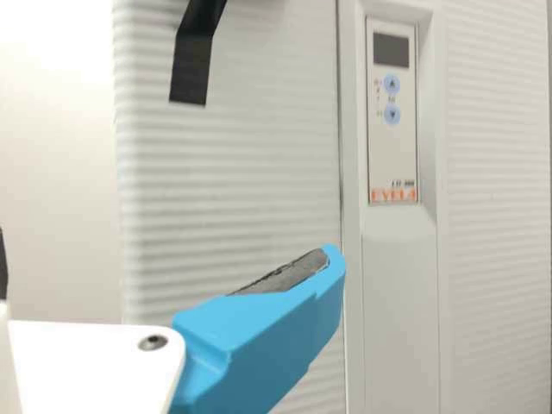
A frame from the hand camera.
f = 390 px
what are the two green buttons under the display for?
they're blue, not green, and marked with up and down arrows
What depth does the camera see the surface at <530, 78> at? Tell me briefly.
Estimated at 10.3 inches.
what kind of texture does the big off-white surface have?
fine horizontal ridges
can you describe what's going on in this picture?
a blue gripper finger with a dark grey pad reaches in from the bottom, next to a white plate with a screw. behind it is a big off-white appliance with a small panel that has a dark display and two buttons. a black strip also hangs down from the top.
How far away does the surface at <550, 206> sit from the point where this was shot? Tell me briefly.
Somewhere near 10.5 inches.
camera to the control panel at <392, 154> distance pls
Tell me briefly.
Roughly 9.4 inches.
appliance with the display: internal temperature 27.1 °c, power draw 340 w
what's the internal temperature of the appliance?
27.1 °c
